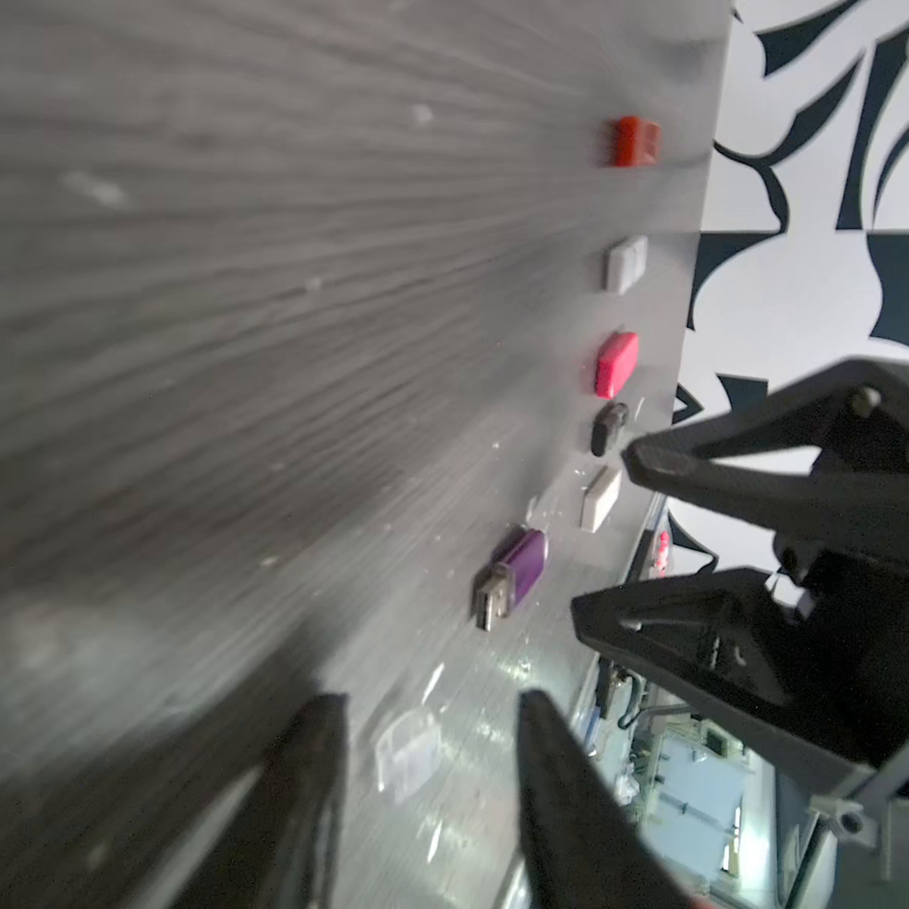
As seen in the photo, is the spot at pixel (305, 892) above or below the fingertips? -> Below.
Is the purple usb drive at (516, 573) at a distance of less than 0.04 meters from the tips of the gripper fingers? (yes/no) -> No.
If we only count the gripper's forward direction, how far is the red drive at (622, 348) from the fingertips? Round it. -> 0.18 meters.
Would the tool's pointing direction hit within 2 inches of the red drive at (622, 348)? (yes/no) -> No.
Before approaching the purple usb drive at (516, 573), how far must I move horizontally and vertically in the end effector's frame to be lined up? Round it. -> Right by 0.03 meters and down by 0.02 meters.
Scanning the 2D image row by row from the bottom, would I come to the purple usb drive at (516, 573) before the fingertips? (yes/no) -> No.
